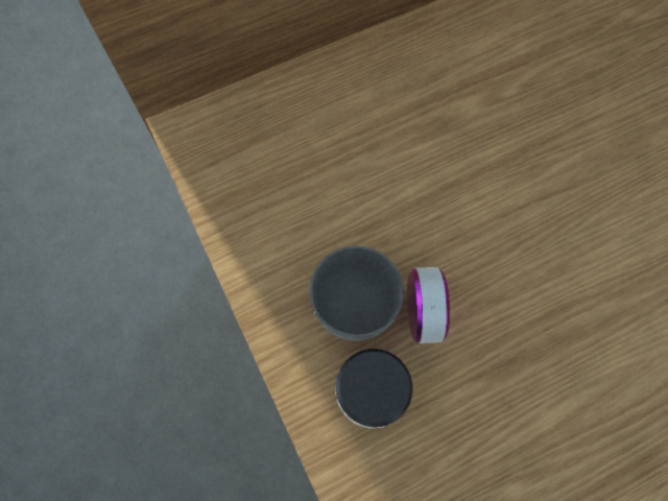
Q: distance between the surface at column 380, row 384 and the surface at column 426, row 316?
3.6 inches
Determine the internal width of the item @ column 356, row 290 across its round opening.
4.0 inches
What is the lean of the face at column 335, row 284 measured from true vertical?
90 deg
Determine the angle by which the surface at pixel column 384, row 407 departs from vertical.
90 deg
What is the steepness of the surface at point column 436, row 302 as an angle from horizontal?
11 deg
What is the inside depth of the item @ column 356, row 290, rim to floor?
1.7 inches
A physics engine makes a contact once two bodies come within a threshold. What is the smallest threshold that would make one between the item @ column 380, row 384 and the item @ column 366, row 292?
0.5 inches
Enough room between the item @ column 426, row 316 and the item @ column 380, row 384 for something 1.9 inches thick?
No
